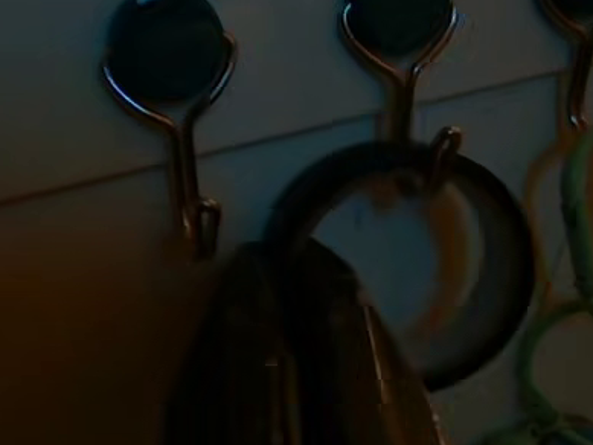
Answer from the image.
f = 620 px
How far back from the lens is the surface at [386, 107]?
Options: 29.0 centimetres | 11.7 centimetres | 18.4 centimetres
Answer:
11.7 centimetres
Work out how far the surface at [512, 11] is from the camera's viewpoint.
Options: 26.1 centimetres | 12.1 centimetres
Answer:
12.1 centimetres
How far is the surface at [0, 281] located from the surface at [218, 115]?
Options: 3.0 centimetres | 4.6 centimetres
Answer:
4.6 centimetres
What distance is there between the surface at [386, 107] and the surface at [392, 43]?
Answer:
1.2 centimetres
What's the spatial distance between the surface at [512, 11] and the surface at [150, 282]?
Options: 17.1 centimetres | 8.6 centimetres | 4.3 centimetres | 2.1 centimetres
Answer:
8.6 centimetres
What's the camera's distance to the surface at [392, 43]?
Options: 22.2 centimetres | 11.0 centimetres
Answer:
11.0 centimetres
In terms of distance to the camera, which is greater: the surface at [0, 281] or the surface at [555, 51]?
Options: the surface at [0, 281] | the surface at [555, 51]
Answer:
the surface at [555, 51]
